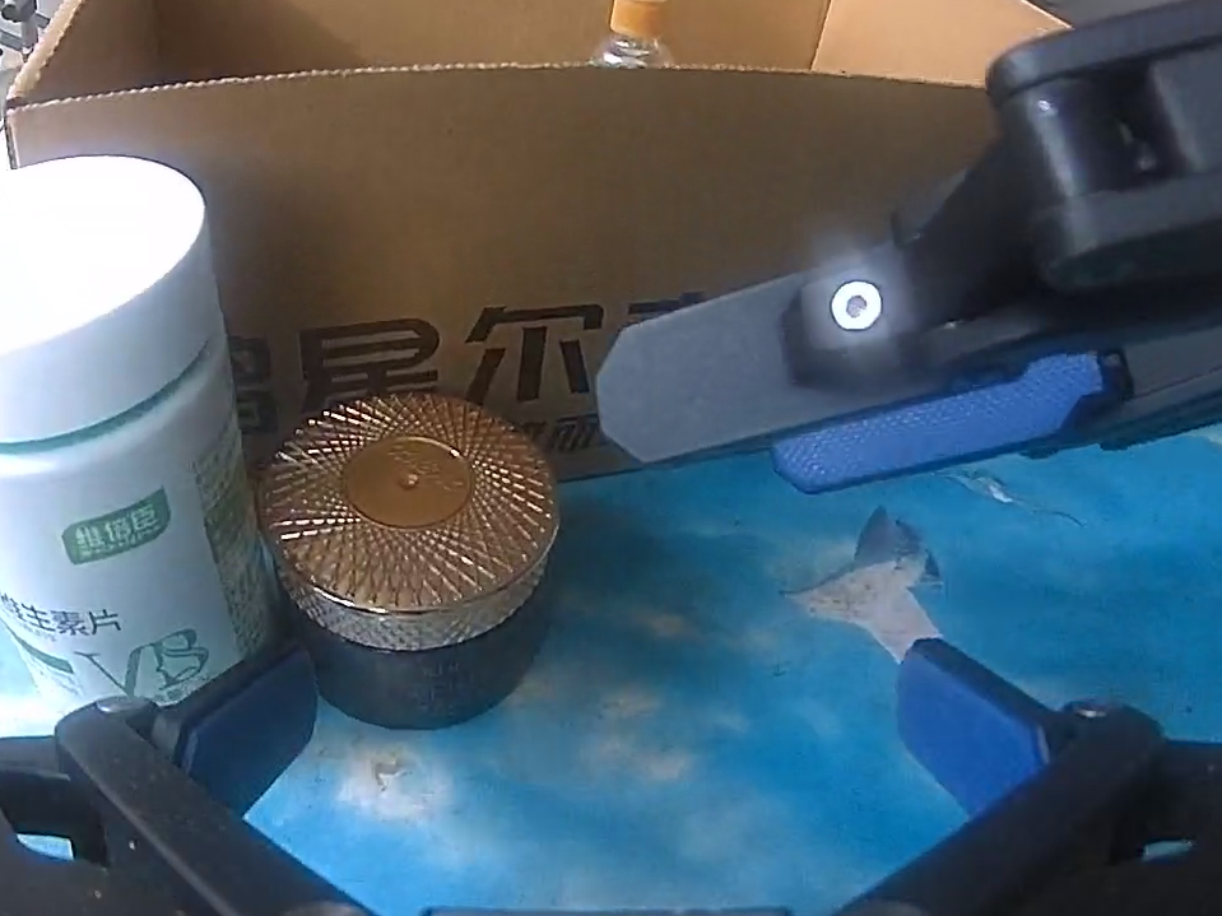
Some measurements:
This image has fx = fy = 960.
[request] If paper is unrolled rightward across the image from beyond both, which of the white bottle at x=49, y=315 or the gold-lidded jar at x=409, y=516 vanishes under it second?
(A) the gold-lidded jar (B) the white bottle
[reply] A
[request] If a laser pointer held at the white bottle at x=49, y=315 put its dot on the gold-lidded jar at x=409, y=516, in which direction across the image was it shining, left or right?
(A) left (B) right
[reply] B
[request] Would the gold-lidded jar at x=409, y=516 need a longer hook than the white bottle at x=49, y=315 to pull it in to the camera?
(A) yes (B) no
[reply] A
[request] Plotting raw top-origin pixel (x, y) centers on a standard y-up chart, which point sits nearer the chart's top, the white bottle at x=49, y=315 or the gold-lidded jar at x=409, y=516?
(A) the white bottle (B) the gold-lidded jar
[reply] B
